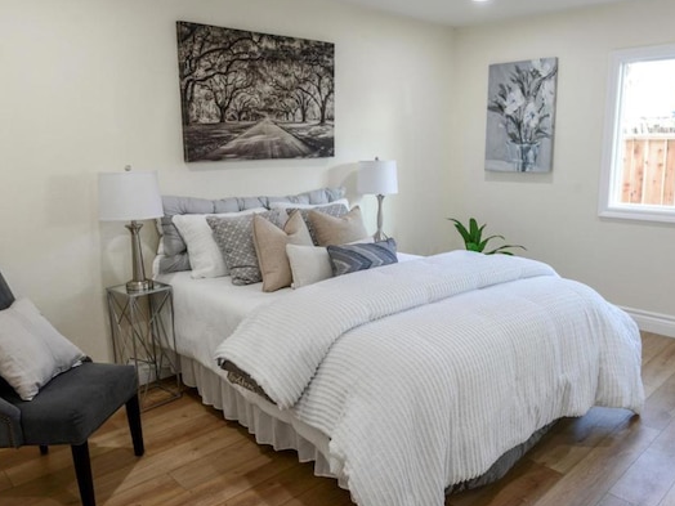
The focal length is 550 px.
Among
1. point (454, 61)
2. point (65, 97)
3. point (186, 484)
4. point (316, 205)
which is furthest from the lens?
point (454, 61)

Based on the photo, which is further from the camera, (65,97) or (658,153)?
(658,153)

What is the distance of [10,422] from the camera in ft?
6.89

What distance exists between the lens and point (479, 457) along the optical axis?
83.1 inches

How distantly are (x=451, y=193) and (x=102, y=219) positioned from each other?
3.41 m

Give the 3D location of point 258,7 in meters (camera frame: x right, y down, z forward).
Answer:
(-0.53, -1.65, 3.71)

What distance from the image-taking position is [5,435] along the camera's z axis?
83.4 inches

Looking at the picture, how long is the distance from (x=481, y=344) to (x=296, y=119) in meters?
2.43

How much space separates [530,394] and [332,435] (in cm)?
91

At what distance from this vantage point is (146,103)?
3.31 meters

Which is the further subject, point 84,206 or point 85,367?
point 84,206

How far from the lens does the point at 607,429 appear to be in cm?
278

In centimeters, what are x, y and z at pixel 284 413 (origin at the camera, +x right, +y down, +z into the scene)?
(-23, 69, 237)

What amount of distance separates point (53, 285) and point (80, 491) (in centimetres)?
126

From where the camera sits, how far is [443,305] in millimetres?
2445

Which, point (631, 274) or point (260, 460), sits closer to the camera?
point (260, 460)

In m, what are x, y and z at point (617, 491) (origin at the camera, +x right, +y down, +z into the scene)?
(1.19, 1.01, 2.29)

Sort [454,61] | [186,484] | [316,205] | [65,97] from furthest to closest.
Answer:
[454,61]
[316,205]
[65,97]
[186,484]

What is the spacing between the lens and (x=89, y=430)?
2.19 metres

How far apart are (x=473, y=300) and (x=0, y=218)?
2400 mm

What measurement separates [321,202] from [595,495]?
2.56m

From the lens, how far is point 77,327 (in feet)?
10.5

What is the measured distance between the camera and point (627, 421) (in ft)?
9.32
